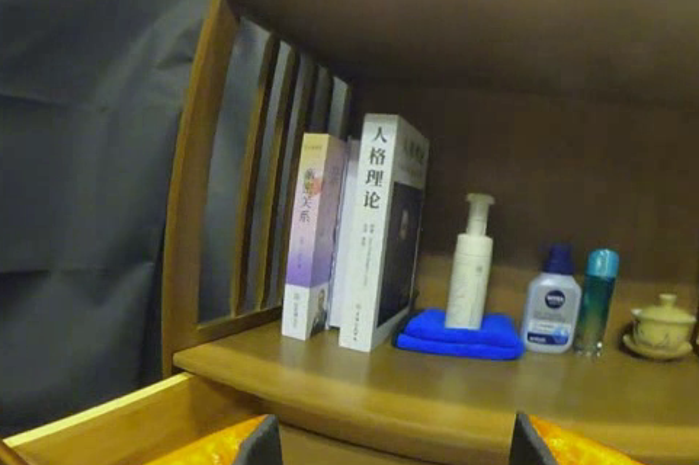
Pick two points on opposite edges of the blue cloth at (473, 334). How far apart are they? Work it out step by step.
Physical size ≈ 12.2 cm
Edges: (404, 329), (520, 338)
Size in pixels = √((520 - 404)² + (338 - 329)²) = 116 px
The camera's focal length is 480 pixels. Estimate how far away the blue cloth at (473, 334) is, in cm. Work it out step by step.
Depth = focal length · physical size / size in pixels = 480 · 12.2 / 116 = 50.5 cm
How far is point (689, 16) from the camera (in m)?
0.309
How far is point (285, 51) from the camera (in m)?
0.500
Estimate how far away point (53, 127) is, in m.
0.683
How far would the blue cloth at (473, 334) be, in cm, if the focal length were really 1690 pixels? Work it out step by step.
Depth = focal length · physical size / size in pixels = 1690 · 12.2 / 116 = 177.7 cm
